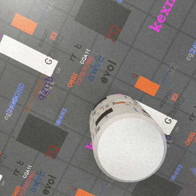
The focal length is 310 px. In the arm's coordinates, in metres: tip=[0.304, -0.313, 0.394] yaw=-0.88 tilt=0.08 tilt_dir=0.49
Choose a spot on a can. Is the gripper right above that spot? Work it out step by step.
Can: at (125, 139)
Spot straight below the gripper: (77, 82)
Error right in the image ~ 0.049 m
Error up in the image ~ -0.040 m
Image right, in the arm's axes = (cos(yaw), sin(yaw)) = (cos(-0.88), sin(-0.88)) = (0.637, -0.771)
Image up, in the arm's axes = (-sin(yaw), cos(yaw)) = (0.771, 0.637)
Move = error right * image right + error up * image up = 0.049 * (0.637, -0.771) + (-0.040) * (0.771, 0.637) = (0.000, -0.063) m
Goal = tip + move = (0.304, -0.313) + (0.000, -0.063) = (0.304, -0.376) m
Length of the move = sqrt(0.000**2 + (-0.063)**2) = 0.063 m
Lined up (within 0.02 m)? 0.063 >= 0.02, so no
